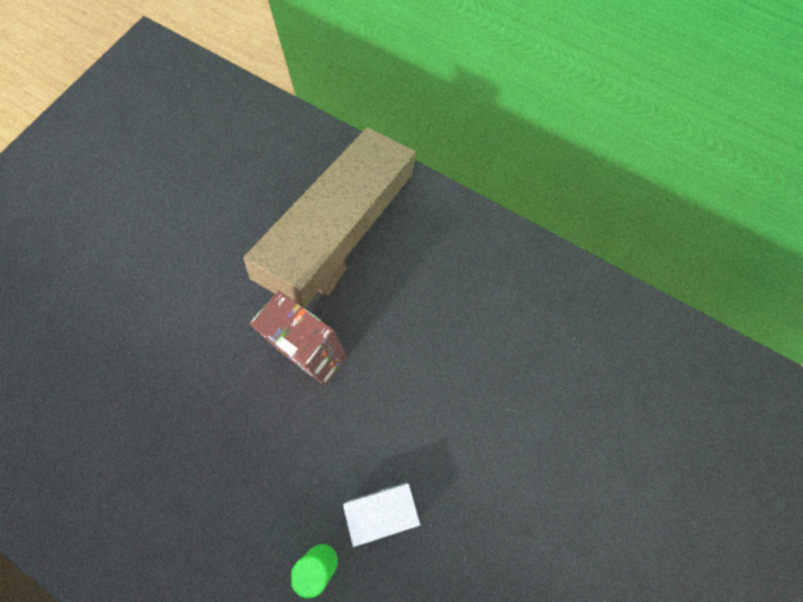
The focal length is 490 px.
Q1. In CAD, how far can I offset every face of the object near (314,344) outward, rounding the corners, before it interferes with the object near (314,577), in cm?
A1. Around 15 cm.

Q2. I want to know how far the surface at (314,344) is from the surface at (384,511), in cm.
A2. Around 17 cm.

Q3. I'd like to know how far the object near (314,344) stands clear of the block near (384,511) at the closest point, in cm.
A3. Around 12 cm.

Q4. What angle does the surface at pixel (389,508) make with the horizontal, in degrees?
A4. Around 0 deg.

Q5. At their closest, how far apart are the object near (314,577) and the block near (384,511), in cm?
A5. Around 2 cm.

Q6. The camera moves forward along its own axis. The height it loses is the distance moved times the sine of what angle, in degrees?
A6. Around 71 deg.

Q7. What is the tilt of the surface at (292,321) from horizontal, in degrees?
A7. Around 0 deg.

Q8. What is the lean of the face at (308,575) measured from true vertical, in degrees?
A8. Around 90 deg.

